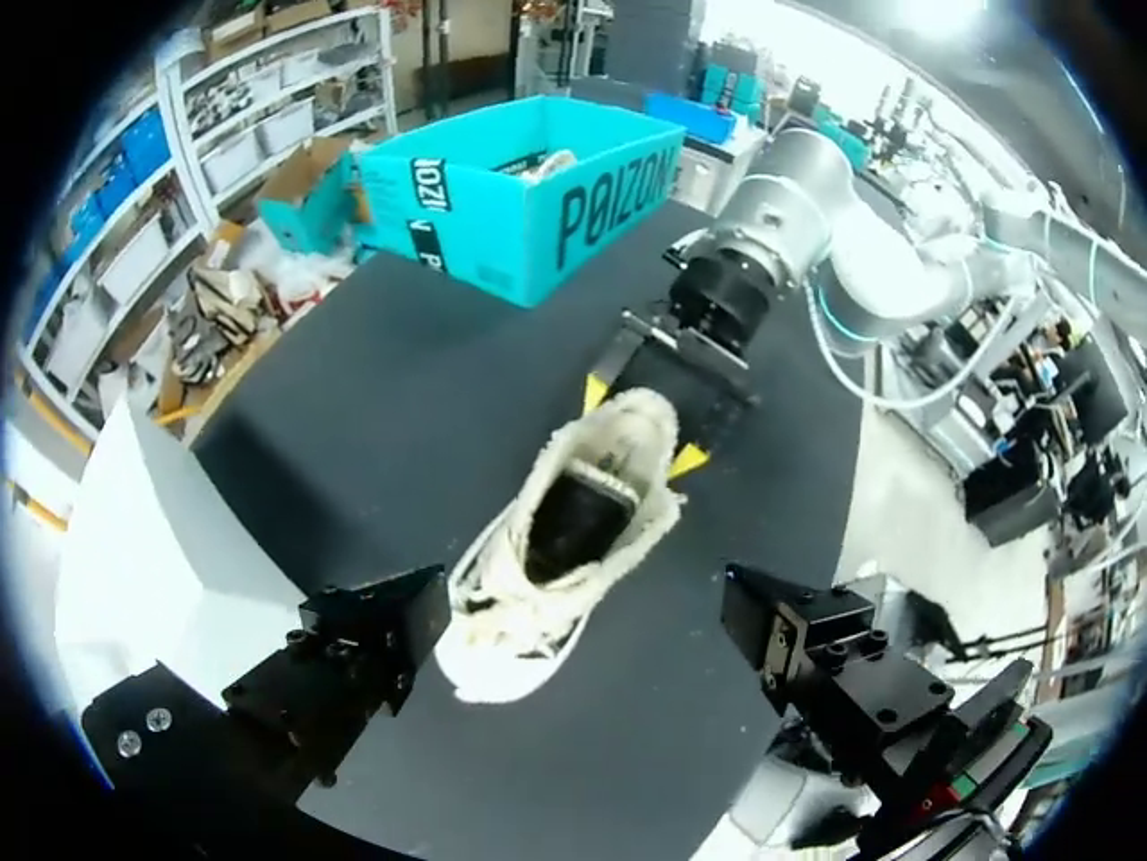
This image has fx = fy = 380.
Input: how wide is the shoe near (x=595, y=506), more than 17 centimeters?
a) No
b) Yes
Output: a
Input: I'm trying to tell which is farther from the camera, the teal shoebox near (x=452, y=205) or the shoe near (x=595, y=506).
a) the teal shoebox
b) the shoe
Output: a
